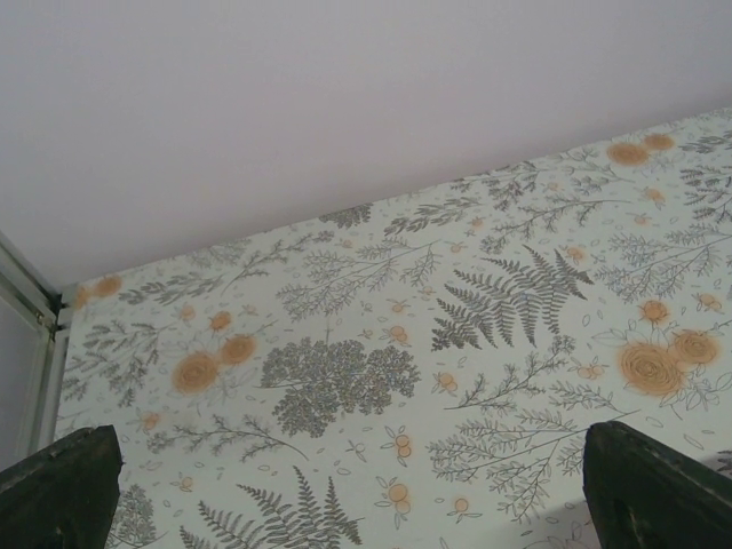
From where the camera sits, does the spot at (515, 325) lie nearer than the spot at (287, 509)?
Answer: no
In the actual world, the spot at (515, 325) is how far from the spot at (245, 527)?
Answer: The direct distance between the spot at (515, 325) and the spot at (245, 527) works out to 26.0 centimeters.
Next, the distance between the spot at (287, 509) and the spot at (612, 284).
Answer: As the crow flies, the spot at (287, 509) to the spot at (612, 284) is 32.3 centimeters.
How far does the spot at (38, 92) lie from the point of view of this shot?
Answer: Looking through the camera, the spot at (38, 92) is about 38.2 centimeters away.
I'm trying to figure out how much farther back the spot at (499, 49) is than the spot at (245, 527). Any idea?
Answer: The spot at (499, 49) is farther from the camera than the spot at (245, 527) by 13.2 centimeters.
